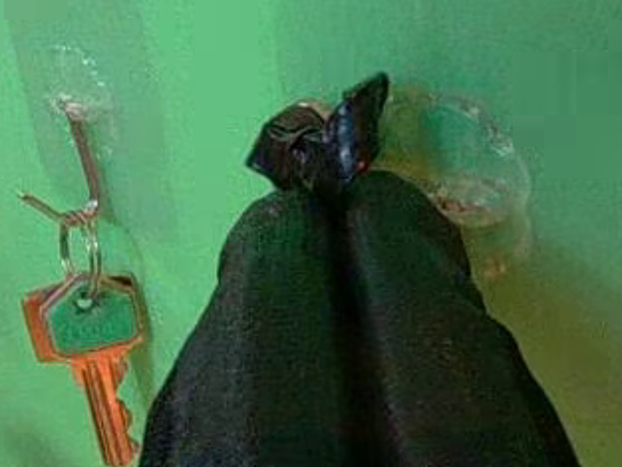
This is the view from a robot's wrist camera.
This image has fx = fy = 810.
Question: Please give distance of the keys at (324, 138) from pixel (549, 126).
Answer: 0.03 meters

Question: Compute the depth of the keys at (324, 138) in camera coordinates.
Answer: 0.10 meters

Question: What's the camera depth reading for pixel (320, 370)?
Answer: 0.07 meters

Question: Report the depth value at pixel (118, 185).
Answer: 0.16 meters

